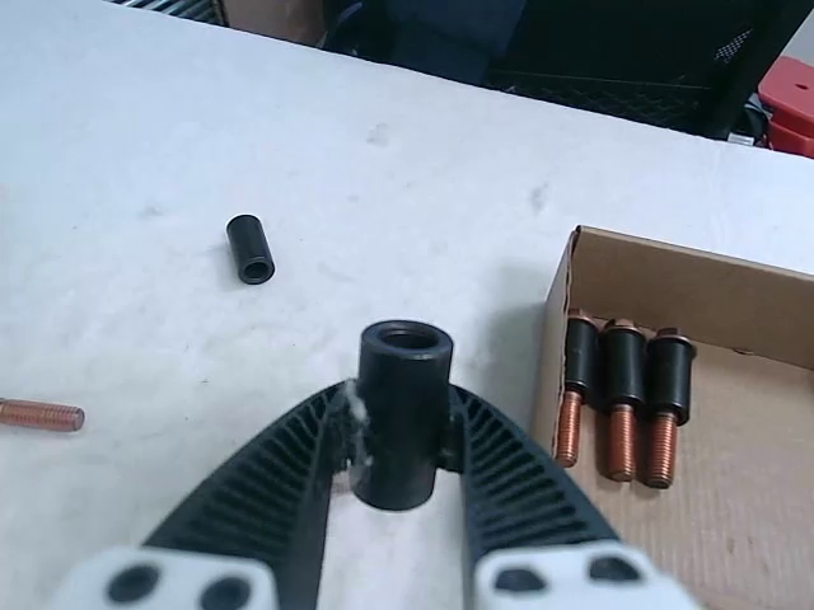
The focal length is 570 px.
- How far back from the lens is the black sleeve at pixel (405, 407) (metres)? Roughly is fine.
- It's 0.12 metres away.
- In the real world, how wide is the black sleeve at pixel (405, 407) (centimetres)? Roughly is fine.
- 2 centimetres
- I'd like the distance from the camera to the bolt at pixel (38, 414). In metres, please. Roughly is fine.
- That's 0.22 metres.
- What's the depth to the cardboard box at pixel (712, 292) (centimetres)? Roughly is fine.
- Estimated at 25 centimetres.
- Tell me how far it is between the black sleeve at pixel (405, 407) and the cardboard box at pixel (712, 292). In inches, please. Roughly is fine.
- Around 7 inches, point to point.
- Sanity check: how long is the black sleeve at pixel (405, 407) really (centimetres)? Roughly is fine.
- Maybe 4 centimetres.
